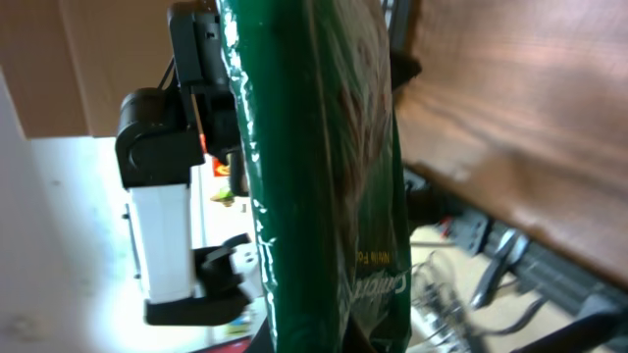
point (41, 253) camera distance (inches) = 92.3
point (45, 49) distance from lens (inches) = 22.3
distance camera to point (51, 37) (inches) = 22.2
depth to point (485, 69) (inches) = 17.4
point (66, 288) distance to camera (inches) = 97.6
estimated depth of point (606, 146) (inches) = 12.9
